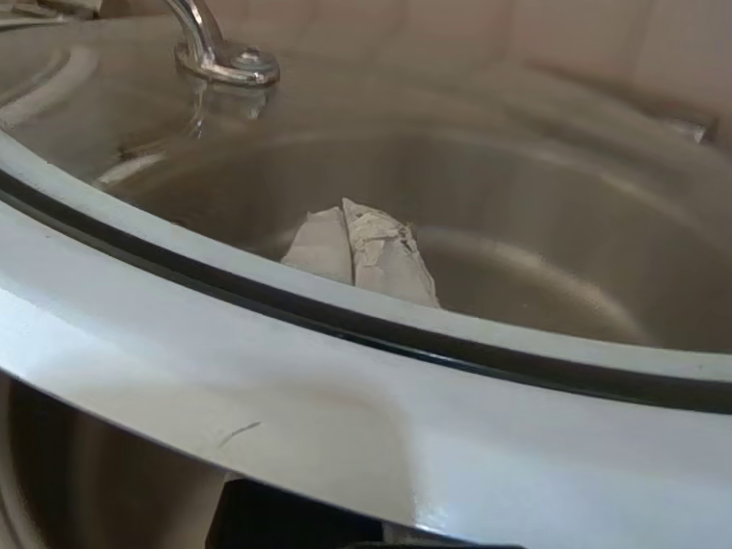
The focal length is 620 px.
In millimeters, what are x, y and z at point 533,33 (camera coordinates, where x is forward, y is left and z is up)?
(334, -88, 128)

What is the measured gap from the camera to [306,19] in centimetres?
42.0

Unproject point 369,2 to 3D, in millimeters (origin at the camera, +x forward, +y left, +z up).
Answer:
(384, -2, 171)

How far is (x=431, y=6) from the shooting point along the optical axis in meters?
0.362

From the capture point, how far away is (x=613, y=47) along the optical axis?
1.031ft

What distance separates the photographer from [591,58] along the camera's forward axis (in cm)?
32.2

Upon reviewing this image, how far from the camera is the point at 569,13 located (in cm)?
31.9

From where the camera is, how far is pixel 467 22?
35.3cm

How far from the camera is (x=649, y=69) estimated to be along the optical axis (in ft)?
1.014

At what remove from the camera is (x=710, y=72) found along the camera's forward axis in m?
0.295

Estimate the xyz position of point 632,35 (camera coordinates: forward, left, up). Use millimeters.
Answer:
(307, -127, 115)

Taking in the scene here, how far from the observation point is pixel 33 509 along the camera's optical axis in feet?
0.623
